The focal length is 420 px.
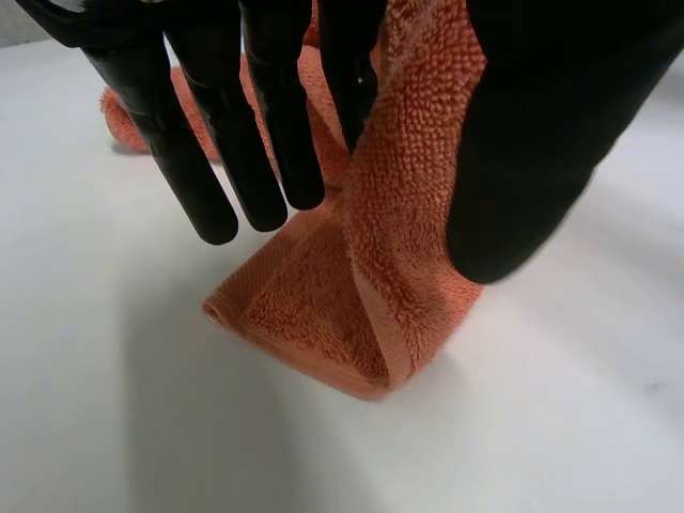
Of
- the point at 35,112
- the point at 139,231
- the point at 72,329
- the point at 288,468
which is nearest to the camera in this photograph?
the point at 288,468

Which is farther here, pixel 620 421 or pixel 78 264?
pixel 78 264

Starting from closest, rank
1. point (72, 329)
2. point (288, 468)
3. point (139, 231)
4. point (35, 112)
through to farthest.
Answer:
point (288, 468)
point (72, 329)
point (139, 231)
point (35, 112)

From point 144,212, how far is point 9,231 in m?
0.072

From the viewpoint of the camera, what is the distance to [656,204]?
28.2 cm

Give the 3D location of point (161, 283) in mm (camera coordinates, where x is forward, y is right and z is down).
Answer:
(229, -99, 13)

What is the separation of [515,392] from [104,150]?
317mm

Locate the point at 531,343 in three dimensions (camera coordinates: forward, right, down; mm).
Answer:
(208, 94, 42)

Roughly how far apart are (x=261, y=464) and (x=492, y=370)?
0.112 meters

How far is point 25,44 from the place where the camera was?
22.83 inches

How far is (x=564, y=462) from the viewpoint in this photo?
170 mm

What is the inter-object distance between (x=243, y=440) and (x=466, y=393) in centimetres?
10.0

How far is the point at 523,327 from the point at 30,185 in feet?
1.025

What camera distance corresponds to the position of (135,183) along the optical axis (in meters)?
0.286

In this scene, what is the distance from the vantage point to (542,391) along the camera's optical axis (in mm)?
191

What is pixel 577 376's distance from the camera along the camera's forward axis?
19.7cm

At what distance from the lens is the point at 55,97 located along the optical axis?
14.79 inches

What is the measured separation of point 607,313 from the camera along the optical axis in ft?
0.728

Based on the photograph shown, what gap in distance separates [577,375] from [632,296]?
0.223 feet

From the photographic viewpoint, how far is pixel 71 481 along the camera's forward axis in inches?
6.31

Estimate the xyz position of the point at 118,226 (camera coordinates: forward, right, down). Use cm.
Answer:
(25.5, -13.7, -2.1)

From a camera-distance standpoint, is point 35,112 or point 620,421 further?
point 35,112
